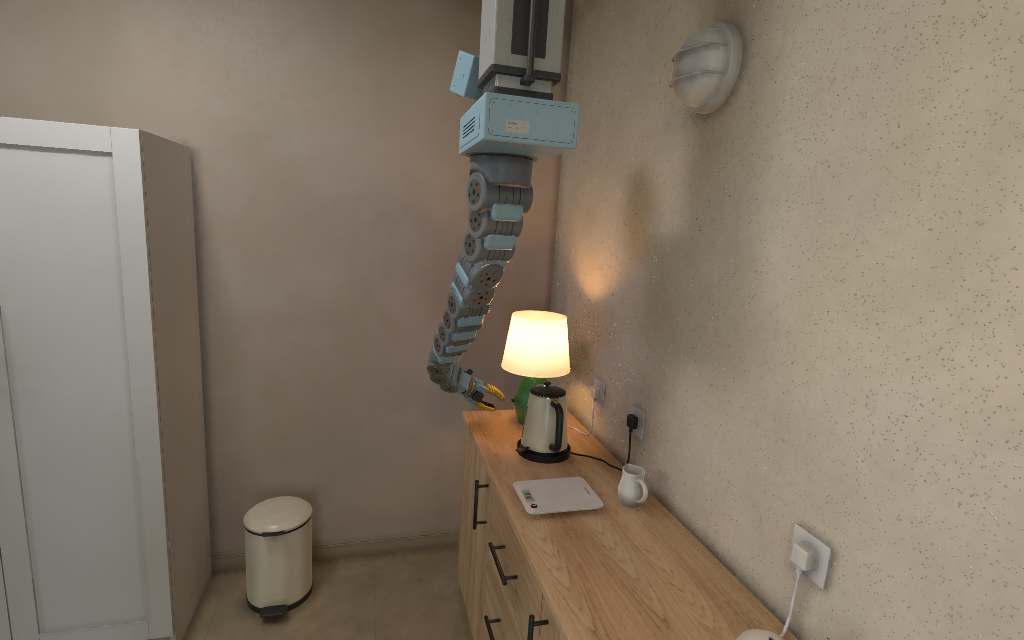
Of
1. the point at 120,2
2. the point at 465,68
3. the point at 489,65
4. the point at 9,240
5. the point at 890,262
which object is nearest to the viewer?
the point at 890,262

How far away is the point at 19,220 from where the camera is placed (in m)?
1.461

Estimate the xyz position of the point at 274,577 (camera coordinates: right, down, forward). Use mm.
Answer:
(-910, 987, 1994)

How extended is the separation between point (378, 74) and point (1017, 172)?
1957mm

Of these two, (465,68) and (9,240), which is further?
(9,240)

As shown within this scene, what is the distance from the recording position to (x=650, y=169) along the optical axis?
1.566m

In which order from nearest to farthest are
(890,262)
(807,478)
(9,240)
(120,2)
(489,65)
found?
(890,262), (807,478), (489,65), (9,240), (120,2)

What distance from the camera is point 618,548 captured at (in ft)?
4.104

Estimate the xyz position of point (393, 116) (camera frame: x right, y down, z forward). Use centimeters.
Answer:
(-47.4, -81.3, 208.0)

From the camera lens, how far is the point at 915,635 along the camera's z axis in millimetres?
799

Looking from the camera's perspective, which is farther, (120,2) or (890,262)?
(120,2)

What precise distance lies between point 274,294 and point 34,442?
33.70 inches

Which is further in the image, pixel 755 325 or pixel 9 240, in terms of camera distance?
pixel 9 240

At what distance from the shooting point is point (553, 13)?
1078 millimetres

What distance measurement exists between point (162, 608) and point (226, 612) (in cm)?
30.8

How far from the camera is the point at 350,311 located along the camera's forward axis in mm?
2183

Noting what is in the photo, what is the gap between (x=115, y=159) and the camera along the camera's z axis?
4.872ft

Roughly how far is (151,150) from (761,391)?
5.948 feet

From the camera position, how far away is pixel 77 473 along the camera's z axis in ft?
5.328

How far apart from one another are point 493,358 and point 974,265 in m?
1.834

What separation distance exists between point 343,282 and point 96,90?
1047 millimetres

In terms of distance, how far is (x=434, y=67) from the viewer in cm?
208.4

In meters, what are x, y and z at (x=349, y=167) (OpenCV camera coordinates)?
(-0.648, -0.608, 2.074)
